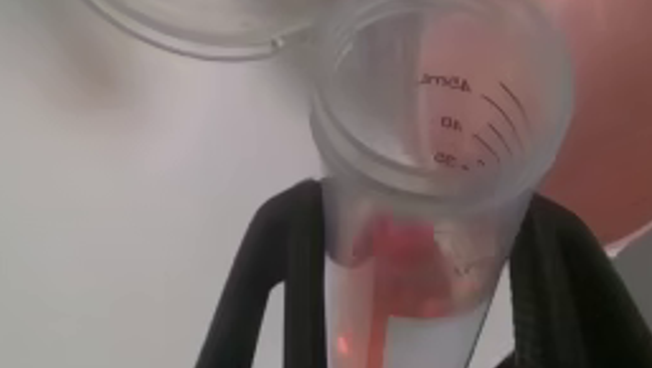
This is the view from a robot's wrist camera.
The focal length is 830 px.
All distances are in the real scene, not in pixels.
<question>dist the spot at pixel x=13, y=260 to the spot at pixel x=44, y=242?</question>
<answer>1 centimeter</answer>
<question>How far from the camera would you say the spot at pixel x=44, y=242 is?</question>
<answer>25 centimeters</answer>
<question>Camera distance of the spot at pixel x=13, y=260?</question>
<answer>25 centimeters</answer>
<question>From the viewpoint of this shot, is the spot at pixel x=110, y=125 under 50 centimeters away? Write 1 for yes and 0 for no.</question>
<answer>1</answer>
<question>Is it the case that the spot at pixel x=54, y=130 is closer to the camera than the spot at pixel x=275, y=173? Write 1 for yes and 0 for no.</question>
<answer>1</answer>
